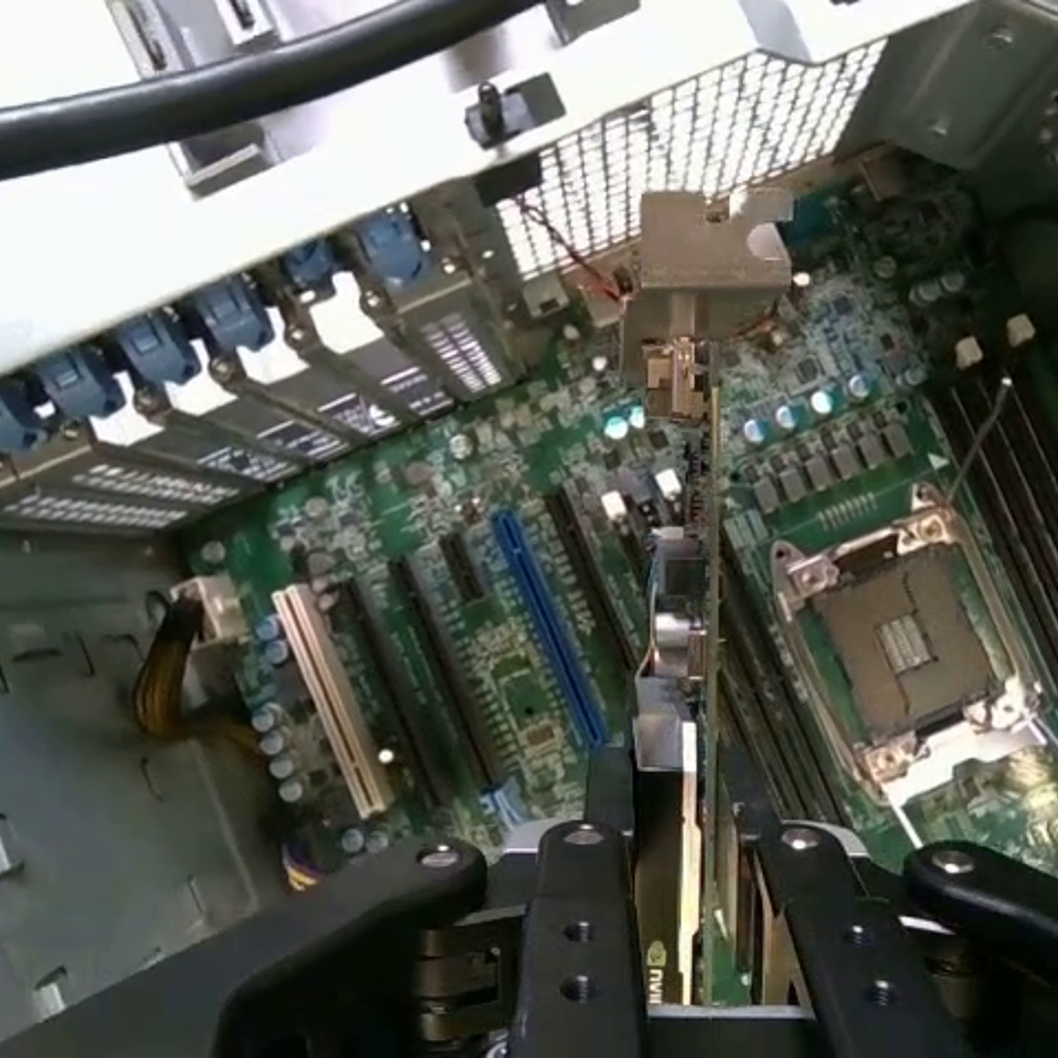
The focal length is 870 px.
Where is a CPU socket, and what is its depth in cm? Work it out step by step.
Pixel: (898, 600)
Endpoints: (862, 536), (953, 768)
Size in pixels = sqrt((953 - 862)**2 + (768 - 536)**2) = 249 px
Actual size ~ 8.6 cm
Depth = focal length * actual size / size in pixels = 870 * 8.6 / 249 = 30.0 cm
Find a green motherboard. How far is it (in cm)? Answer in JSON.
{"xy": [834, 430], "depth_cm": 31.6}
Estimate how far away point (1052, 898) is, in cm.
9.4
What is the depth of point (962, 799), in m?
0.31
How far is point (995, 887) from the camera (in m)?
0.10
